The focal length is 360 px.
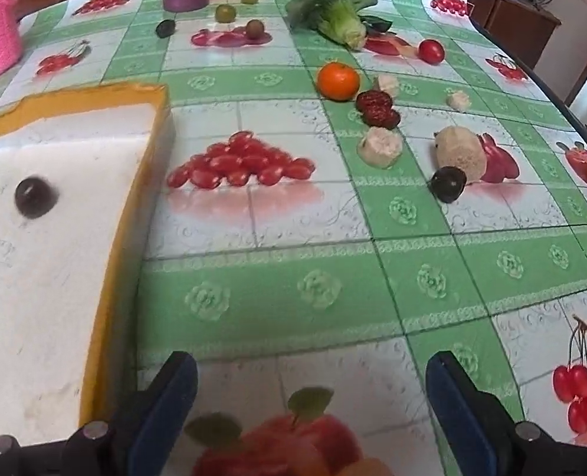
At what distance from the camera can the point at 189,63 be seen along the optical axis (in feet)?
1.01

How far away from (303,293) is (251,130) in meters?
0.13

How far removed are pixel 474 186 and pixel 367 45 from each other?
22.8 centimetres

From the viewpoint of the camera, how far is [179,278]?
0.597 feet

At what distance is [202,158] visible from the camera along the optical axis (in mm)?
232

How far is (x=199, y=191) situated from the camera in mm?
216

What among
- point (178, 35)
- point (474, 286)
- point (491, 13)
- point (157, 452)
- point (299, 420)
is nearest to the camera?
point (157, 452)

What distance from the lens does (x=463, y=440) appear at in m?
0.07

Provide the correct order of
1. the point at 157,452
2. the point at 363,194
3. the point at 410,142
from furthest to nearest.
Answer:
the point at 410,142
the point at 363,194
the point at 157,452

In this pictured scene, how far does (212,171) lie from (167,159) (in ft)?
0.11

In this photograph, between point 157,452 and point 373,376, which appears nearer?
point 157,452

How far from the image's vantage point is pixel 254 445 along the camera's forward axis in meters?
0.14

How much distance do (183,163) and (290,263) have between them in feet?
0.33

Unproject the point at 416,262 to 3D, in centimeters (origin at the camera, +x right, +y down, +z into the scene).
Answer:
(7.2, 1.4, 20.5)

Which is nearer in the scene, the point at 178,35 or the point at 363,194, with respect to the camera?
the point at 363,194

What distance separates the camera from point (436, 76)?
0.35 meters

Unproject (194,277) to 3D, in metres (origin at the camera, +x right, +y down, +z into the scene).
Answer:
(-0.052, 0.020, 0.184)

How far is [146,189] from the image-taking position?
174mm

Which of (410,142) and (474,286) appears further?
(410,142)

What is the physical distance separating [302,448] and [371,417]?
35 mm

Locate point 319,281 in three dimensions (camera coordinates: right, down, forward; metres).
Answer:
(0.014, 0.023, 0.190)

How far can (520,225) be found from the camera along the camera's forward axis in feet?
0.77

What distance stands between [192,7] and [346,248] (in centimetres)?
39.9
